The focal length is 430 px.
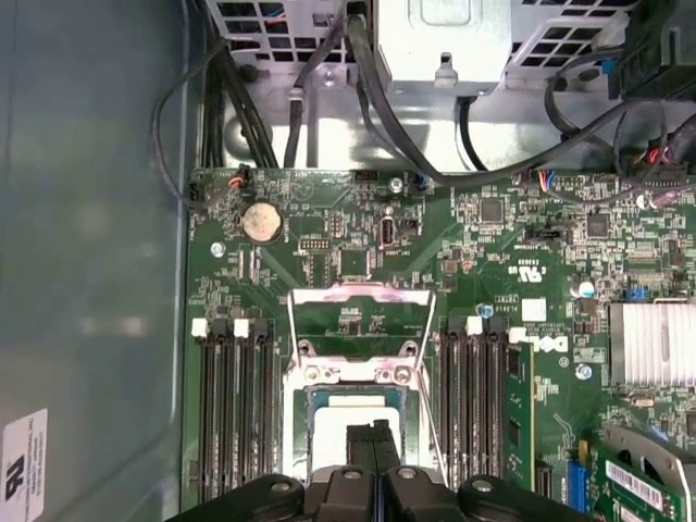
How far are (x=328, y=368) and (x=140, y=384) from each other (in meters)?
0.088

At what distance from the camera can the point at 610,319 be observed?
227 mm

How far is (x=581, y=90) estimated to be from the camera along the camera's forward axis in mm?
253

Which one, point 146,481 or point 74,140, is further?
point 146,481

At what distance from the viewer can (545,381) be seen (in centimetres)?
22.7

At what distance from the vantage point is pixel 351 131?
9.77 inches

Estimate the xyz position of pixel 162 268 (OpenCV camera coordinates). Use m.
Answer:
(-0.087, 0.001, 0.204)

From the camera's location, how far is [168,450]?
0.210m

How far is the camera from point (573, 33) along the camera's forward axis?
211mm

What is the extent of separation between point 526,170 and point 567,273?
0.195 feet

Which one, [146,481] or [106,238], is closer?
[106,238]

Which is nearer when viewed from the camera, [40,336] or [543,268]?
[40,336]

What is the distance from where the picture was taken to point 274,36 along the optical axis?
218 millimetres

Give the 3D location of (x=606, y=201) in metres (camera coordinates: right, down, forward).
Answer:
(0.138, -0.034, 0.227)

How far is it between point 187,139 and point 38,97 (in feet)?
0.376

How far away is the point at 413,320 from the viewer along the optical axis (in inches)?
8.98

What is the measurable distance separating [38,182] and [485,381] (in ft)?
0.677
